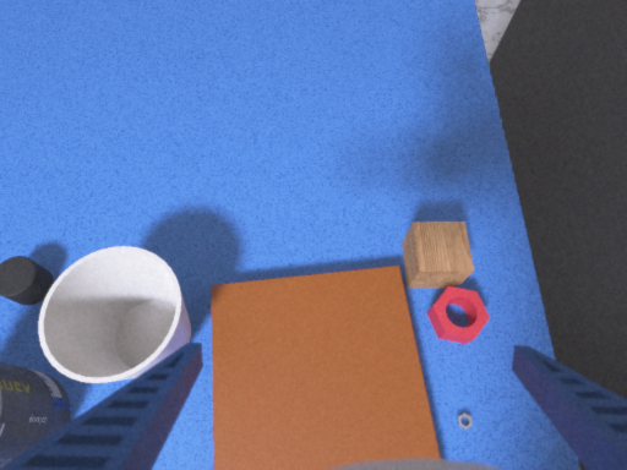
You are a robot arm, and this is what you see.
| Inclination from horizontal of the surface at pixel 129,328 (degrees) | 0 degrees |
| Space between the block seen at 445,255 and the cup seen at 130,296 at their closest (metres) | 0.17 m |
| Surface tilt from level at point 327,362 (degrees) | 0 degrees |
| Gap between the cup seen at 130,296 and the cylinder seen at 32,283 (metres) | 0.06 m |
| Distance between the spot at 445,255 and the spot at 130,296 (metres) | 0.25 m |
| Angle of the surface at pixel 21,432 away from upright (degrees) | 0 degrees |
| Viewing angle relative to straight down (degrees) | 25 degrees |
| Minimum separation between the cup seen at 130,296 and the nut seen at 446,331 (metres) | 0.19 m |
